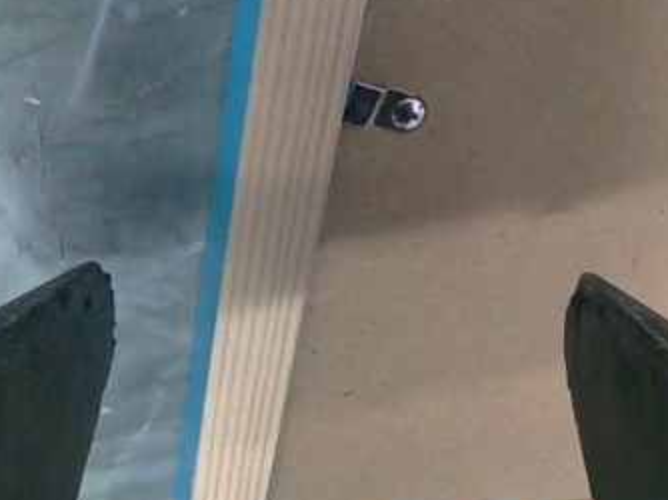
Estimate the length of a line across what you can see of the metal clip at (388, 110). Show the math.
Actual size: about 1.5 cm
Edge pixels: (347, 101), (425, 119)
Apparent size = sqrt((425 - 347)^2 + (119 - 101)^2) = 80 px
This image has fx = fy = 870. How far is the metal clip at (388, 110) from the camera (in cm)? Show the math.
Depth = focal length * actual size / apparent size = 870 * 1.5 / 80 = 16.3 cm
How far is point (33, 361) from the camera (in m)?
0.112
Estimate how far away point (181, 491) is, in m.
0.197
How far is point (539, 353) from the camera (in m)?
0.199
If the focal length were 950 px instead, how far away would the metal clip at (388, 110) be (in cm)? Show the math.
Depth = focal length * actual size / apparent size = 950 * 1.5 / 80 = 17.8 cm
